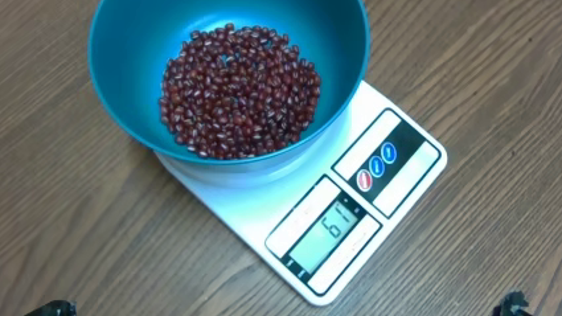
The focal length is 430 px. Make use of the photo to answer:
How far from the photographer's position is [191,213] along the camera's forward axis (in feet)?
1.062

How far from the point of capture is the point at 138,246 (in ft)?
1.035

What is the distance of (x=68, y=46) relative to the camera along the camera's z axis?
1.254 feet

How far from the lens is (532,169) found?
0.329m

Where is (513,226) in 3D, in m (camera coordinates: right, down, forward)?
(0.174, 0.051, 0.314)

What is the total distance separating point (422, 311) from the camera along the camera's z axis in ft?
0.965

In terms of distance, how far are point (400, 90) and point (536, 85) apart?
0.115 metres

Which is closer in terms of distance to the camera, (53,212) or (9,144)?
(53,212)

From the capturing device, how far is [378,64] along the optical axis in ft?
1.204

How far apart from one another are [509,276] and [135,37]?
0.312m

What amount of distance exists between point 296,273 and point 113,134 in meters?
0.186

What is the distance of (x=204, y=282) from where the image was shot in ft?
1.001

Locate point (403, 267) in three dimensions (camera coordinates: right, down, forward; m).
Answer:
(0.089, 0.079, 0.305)

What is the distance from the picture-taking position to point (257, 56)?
31.5 cm

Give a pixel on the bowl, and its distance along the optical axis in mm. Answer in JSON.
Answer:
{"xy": [123, 15], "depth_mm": 282}

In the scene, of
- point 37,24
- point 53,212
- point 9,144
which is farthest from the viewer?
point 37,24

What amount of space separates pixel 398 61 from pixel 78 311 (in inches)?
12.44

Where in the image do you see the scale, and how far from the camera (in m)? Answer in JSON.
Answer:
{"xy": [414, 146], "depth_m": 0.320}

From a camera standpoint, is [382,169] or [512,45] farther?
[512,45]
